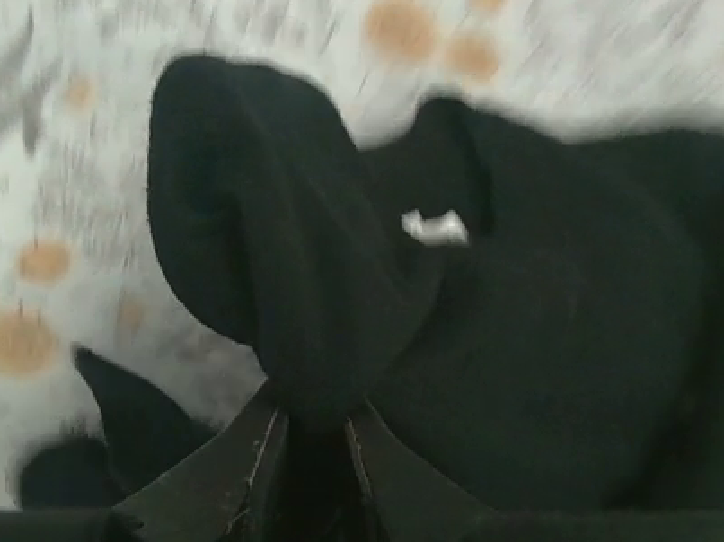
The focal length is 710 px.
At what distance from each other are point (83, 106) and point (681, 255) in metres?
0.283

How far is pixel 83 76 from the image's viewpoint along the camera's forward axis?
32.9 cm

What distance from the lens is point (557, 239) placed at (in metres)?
0.319

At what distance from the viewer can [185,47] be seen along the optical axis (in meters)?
0.343

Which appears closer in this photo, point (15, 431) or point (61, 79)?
point (15, 431)

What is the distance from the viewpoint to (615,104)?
1.274 ft

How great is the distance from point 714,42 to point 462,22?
5.81 inches

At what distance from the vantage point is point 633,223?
1.075 ft

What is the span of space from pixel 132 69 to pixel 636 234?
247 mm

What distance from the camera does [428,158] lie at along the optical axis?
338mm

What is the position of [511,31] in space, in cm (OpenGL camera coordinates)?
(7.8, 12.6, -38.4)

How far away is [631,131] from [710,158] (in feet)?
0.134

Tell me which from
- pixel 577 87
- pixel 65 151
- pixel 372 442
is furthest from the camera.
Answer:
pixel 577 87

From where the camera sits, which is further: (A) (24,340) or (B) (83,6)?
(B) (83,6)

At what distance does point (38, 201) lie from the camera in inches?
12.30

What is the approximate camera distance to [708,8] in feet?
1.360

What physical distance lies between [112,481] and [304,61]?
0.715ft

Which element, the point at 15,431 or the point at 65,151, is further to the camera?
the point at 65,151

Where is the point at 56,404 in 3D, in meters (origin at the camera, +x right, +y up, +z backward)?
(-0.133, -0.058, -0.297)

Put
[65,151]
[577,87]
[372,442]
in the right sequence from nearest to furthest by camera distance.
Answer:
[372,442] < [65,151] < [577,87]

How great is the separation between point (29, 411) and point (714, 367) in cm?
29.9

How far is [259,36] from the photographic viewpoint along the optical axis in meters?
0.352

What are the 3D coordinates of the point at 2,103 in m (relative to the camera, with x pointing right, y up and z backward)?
(-0.165, 0.077, -0.318)
